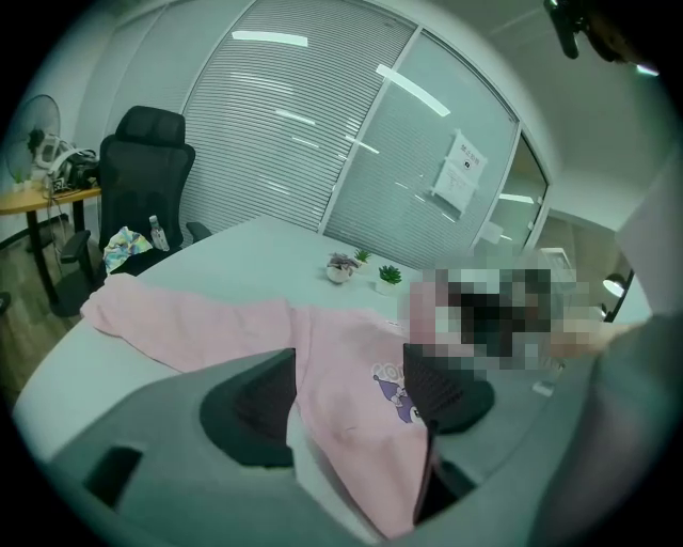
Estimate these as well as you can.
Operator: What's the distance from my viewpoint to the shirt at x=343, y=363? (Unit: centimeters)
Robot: 20.1 cm.
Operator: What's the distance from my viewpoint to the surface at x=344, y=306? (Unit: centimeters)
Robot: 34.7 cm.
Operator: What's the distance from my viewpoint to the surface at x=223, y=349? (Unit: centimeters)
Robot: 15.0 cm.
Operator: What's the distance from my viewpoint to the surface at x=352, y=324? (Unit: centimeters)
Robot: 29.1 cm.
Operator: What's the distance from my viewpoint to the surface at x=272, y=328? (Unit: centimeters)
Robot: 20.1 cm.
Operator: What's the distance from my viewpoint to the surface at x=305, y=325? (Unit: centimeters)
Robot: 23.8 cm.
